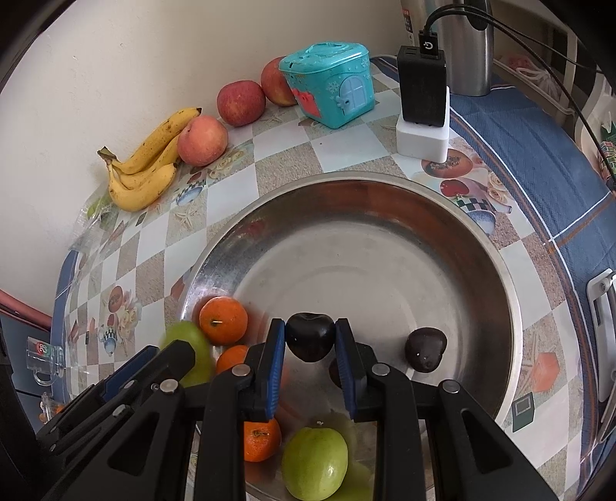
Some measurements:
As seen in the photo, which lies farther from the camera: the surface at (314,97) or the surface at (495,346)?
The surface at (314,97)
Give me the depth of the surface at (163,228). Write numbers in words.
Twenty-seven centimetres
From this vantage point, how far off is the surface at (372,108)? Write numbers in words.
Twenty-three centimetres
Which is the more distant of the surface at (459,341) and the surface at (261,263)?
The surface at (261,263)
I'd like the distance from the camera to the surface at (154,328). Write numbers in words.
Twenty-one centimetres
Work out how far the surface at (163,228) is from the surface at (154,328). Write numbers in words.
Thirteen centimetres
If you stretched a string from the surface at (372,108) straight to the surface at (495,346), how long would it be? Write numbers in words.
Twenty-seven centimetres
